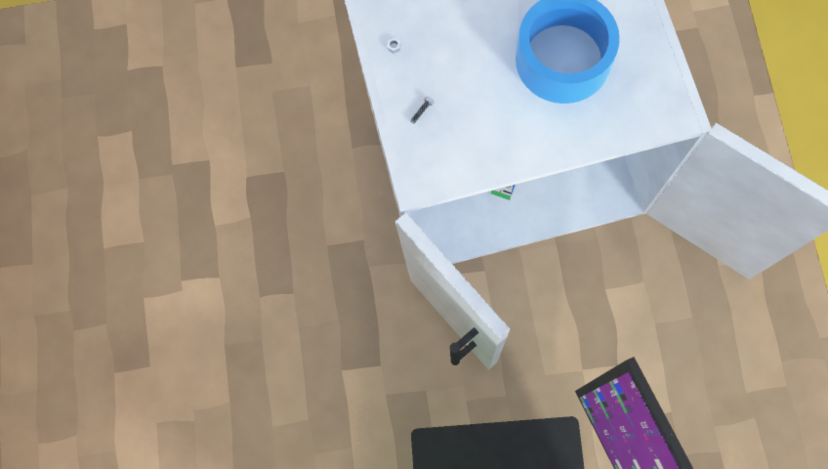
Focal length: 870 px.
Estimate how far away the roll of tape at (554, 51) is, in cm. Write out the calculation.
True size ≈ 9.5 cm
Edges: (517, 51), (617, 51)
Apparent size = 617 − 517 = 100 px
Depth = focal length × true size ÷ apparent size = 870 × 9.5 ÷ 100 = 82.7 cm
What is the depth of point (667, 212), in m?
1.090
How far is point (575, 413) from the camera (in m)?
1.082
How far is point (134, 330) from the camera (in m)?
1.135
